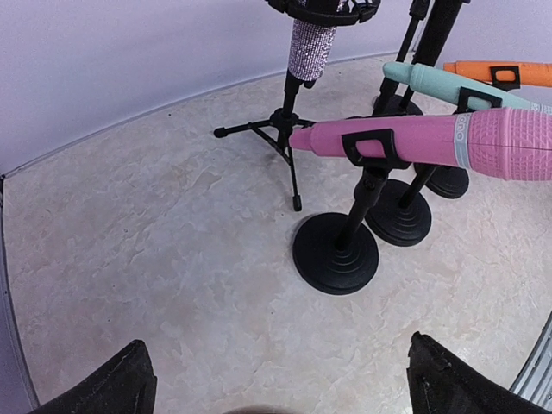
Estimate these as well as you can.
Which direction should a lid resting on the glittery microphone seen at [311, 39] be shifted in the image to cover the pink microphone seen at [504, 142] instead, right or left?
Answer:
right
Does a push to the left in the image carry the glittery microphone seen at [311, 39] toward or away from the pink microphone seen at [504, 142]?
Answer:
away from
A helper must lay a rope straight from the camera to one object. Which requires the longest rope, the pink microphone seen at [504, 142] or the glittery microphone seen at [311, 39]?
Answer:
the glittery microphone
